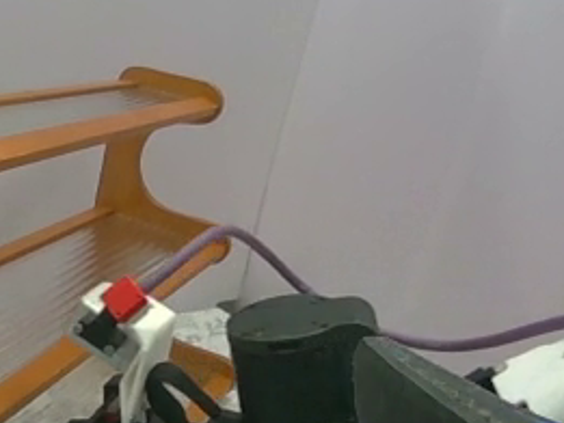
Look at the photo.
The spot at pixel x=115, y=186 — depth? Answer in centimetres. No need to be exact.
86
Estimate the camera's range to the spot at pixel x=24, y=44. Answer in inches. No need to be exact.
31
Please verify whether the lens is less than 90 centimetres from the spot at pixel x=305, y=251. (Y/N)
N.
